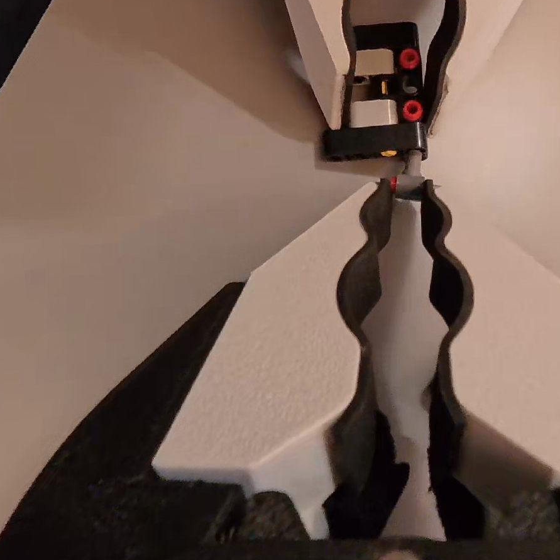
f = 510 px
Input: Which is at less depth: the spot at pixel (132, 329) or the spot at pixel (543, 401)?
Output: spot at pixel (543, 401)
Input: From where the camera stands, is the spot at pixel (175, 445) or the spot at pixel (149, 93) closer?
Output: spot at pixel (175, 445)
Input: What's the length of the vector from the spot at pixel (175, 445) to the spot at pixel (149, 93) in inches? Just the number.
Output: 4.4
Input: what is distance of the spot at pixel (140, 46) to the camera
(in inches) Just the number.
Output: 6.1
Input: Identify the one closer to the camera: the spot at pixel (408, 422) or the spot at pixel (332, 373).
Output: spot at pixel (332, 373)
